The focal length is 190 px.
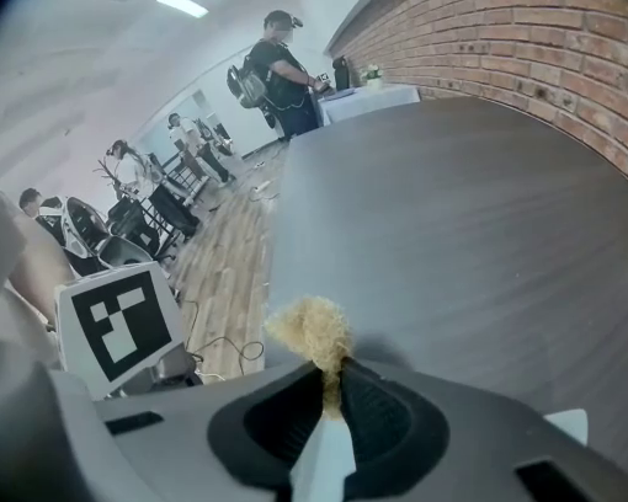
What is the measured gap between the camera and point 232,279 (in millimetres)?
1471

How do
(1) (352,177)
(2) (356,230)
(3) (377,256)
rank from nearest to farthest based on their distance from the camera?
(3) (377,256) → (2) (356,230) → (1) (352,177)

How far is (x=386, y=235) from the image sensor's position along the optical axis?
0.21 meters

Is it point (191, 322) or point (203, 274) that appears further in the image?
point (203, 274)

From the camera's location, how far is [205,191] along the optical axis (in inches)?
141.84

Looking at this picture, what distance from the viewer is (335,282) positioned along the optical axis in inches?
7.66

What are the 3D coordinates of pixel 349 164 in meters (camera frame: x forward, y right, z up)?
(0.361, 0.069, 0.178)

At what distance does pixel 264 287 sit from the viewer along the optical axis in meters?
1.28

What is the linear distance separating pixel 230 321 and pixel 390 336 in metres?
1.31

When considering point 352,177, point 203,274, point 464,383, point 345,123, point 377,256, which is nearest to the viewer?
point 464,383

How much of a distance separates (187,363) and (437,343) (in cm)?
19.3

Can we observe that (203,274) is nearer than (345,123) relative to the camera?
No

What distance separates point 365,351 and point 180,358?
0.470 ft

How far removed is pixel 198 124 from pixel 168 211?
7.178 feet

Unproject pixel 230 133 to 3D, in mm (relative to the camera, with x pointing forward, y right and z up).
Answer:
(3621, -1829, 2574)

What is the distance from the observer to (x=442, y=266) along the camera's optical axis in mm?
156

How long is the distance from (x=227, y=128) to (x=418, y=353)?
189.96 inches

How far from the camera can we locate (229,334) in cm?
113.6

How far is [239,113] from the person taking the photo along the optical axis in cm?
335.9

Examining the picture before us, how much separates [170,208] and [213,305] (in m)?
1.75

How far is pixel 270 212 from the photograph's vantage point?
191.4 cm

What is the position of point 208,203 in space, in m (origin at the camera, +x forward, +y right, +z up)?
(2.962, -1.787, 0.822)

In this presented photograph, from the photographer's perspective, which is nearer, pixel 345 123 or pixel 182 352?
pixel 182 352
